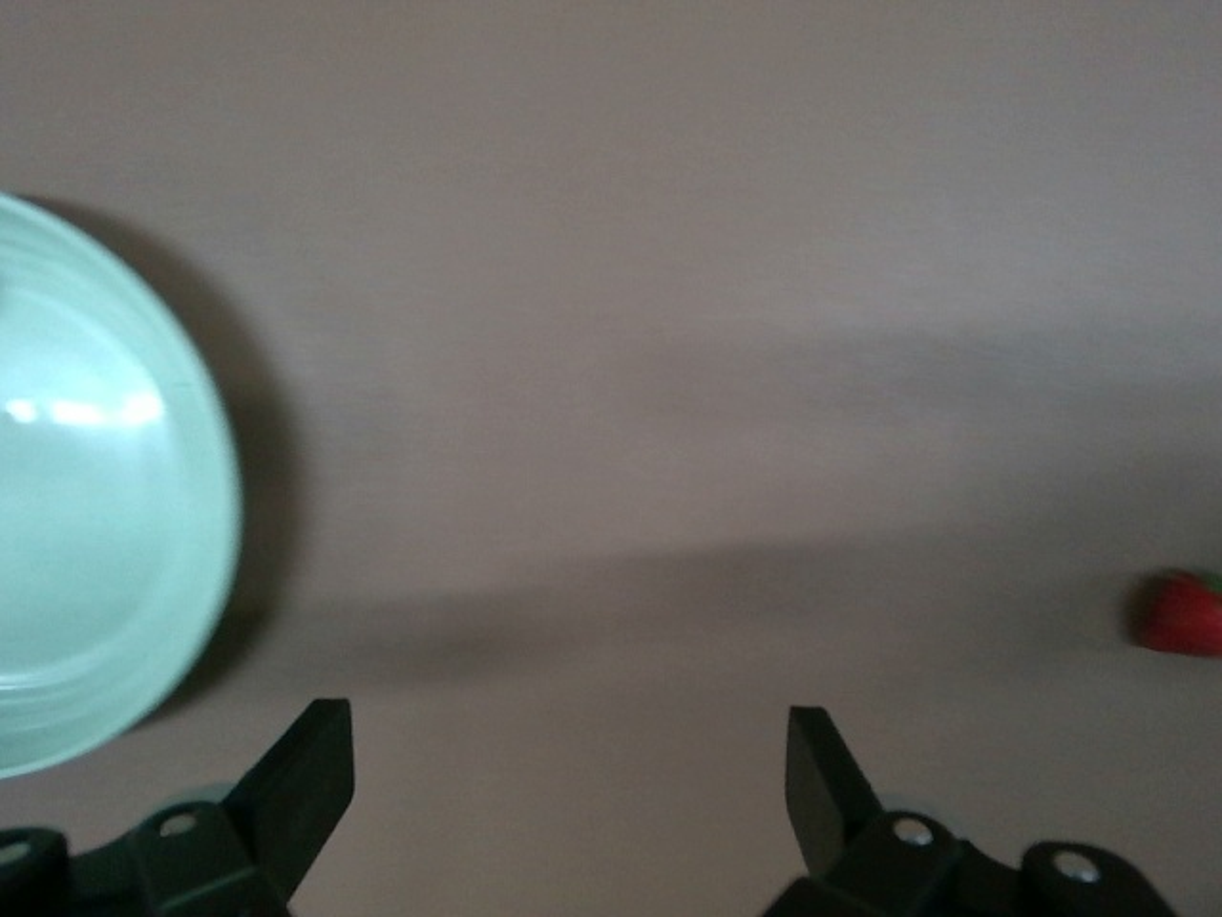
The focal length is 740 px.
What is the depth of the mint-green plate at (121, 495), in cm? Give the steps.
Actual span ~ 15.6 cm
Opposite edges: (120, 262), (120, 732)
Span in the image = 732 - 262 = 470 px
Depth = focal length * actual span / span in the image = 740 * 15.6 / 470 = 24.6 cm
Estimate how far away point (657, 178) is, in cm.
26.3
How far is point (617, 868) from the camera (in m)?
0.292
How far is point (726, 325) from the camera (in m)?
0.270
